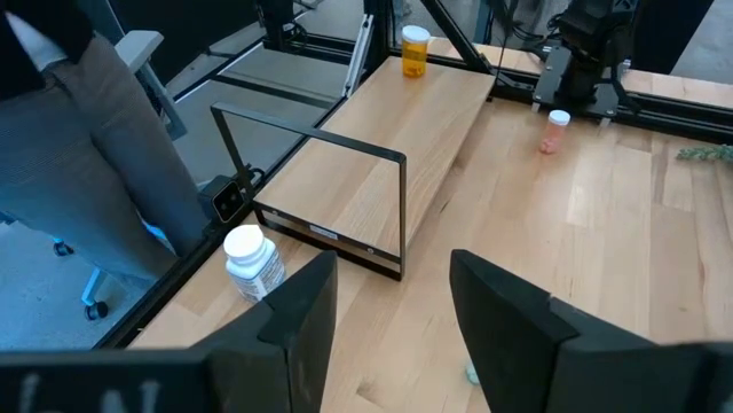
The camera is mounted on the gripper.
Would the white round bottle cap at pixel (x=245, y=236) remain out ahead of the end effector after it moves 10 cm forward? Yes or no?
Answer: yes
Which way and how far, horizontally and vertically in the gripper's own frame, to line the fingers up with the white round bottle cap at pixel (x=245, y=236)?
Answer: 13.0 cm left, then 10.5 cm down
